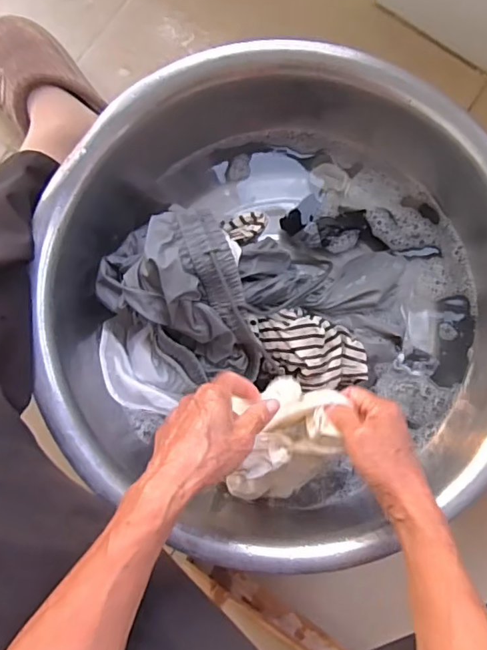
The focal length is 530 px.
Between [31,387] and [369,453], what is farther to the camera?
[31,387]

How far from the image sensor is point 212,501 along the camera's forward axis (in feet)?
2.158

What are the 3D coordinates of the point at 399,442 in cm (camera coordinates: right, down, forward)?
(14.7, 11.1, 47.3)

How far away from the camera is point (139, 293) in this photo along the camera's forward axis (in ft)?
2.026

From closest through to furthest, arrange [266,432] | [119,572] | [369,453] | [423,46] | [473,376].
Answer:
[119,572] → [369,453] → [266,432] → [473,376] → [423,46]

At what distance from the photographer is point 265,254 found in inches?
25.91

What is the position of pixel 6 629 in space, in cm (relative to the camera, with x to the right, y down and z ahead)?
(-17.1, 22.4, 39.1)

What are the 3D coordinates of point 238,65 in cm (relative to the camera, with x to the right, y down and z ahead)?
(-0.2, -29.1, 61.8)

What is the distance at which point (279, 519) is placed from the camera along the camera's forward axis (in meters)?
0.634

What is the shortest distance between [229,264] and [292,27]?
18.45 inches

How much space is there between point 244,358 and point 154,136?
0.924 ft

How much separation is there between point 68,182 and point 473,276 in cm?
51.0

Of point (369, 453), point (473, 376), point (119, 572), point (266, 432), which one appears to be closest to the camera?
point (119, 572)

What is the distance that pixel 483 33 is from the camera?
0.729 metres

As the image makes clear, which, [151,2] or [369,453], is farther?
[151,2]

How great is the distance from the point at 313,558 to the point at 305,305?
0.296 meters

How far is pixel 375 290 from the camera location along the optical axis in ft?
2.166

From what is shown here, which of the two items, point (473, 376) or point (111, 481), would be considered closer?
point (111, 481)

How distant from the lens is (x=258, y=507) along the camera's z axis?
2.091 ft

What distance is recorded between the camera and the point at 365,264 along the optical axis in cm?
69.0

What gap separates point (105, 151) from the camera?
612mm

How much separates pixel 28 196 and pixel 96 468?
0.289 m

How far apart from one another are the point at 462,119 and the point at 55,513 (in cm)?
57.5
